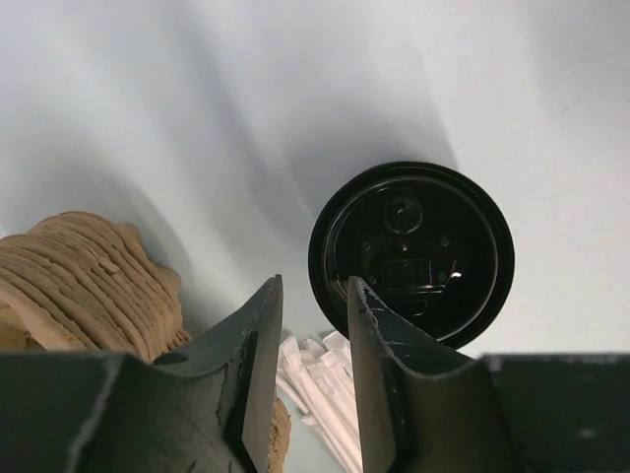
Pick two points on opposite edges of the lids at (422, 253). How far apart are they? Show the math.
Actual size ≈ 8.4 cm
Edge pixels: (310, 241), (514, 263)
Size in the image = √((514 - 310)² + (263 - 241)²) = 205 px
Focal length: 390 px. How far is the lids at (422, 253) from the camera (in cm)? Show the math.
Distance from the camera = focal length × actual size / size in the image = 390 × 8.4 / 205 = 16.0 cm
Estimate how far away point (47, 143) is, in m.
0.255
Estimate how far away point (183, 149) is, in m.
0.242
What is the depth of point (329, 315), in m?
0.182
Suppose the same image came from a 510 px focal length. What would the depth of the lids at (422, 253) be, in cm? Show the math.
Distance from the camera = focal length × actual size / size in the image = 510 × 8.4 / 205 = 20.9 cm
